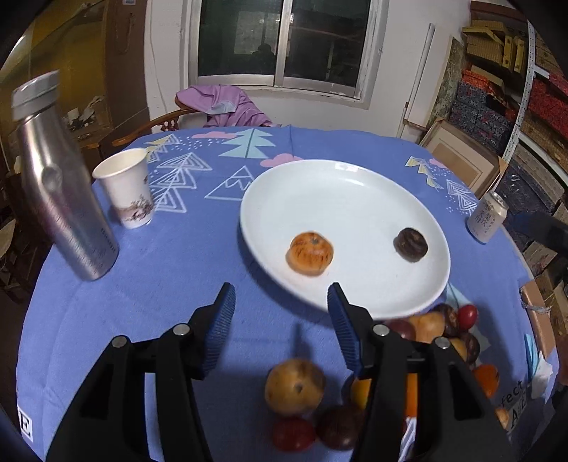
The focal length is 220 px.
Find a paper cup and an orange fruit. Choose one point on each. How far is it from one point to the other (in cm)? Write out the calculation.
Paper cup: pixel (127, 188), depth ≈ 19.6 cm
Orange fruit: pixel (309, 252), depth ≈ 18.8 cm
Difference in the image plane ≈ 20.6 cm
Depth difference = 19.6 - 18.8 = 0.8 cm
Straight-line distance = √(difference in the image plane² + depth difference²) = √(20.6² + 0.8²) = 20.6 cm
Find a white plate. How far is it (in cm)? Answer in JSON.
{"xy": [337, 192], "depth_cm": 30.9}
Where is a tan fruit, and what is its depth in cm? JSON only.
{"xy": [294, 386], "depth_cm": 11.8}
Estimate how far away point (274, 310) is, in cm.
18.6
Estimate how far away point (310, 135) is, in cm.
46.7
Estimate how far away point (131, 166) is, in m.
0.185
